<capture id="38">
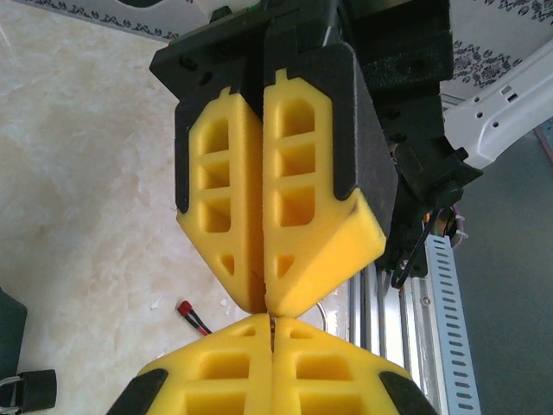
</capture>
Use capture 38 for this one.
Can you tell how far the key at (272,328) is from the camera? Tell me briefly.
Looks like 8.4 cm.

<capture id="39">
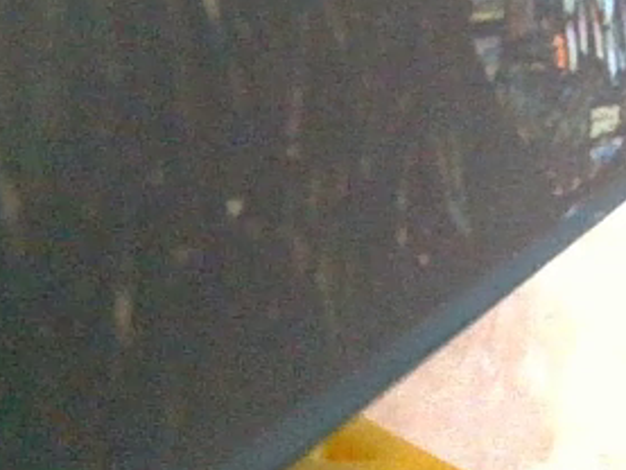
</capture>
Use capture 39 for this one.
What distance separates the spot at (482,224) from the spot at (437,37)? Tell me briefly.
Around 1.4 cm, point to point.

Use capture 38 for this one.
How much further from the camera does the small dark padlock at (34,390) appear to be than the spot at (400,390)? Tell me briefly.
By about 22.3 cm.

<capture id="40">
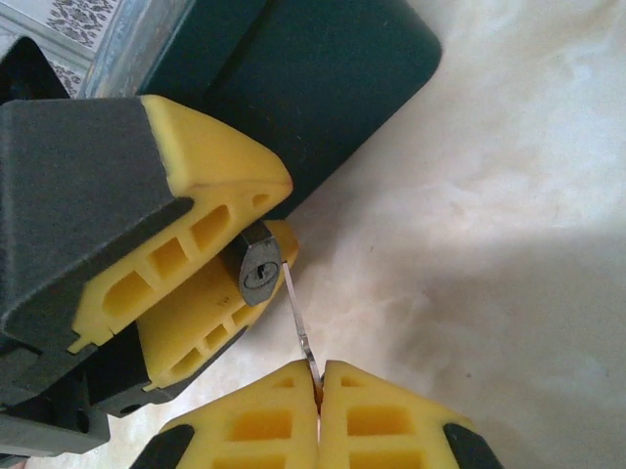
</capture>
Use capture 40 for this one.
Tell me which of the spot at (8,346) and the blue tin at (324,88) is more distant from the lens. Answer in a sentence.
The blue tin at (324,88) is further.

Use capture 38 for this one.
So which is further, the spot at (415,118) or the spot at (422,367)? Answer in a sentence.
It's the spot at (422,367).

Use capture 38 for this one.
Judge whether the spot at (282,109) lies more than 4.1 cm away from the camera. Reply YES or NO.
YES

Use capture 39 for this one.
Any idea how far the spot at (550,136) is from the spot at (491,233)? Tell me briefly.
About 1.1 cm, straight-line.

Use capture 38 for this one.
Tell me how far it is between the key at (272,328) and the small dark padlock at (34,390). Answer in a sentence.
I'd say 30.3 cm.

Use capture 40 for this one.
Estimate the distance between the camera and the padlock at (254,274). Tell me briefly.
Maybe 10.7 cm.

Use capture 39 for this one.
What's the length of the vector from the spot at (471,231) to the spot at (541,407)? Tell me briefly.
Just about 22.2 cm.

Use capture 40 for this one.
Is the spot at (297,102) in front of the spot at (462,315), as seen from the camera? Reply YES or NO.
NO

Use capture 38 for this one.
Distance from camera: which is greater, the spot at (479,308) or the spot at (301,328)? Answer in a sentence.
It's the spot at (479,308).

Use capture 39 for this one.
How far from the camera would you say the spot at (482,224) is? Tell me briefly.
Around 6.4 cm.

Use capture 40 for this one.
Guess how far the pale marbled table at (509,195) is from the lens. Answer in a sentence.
The pale marbled table at (509,195) sits about 9.9 cm away.

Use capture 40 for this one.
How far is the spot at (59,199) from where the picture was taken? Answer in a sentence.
It's about 7.0 cm away.

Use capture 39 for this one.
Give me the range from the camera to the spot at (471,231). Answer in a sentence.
I'd estimate 6.3 cm.

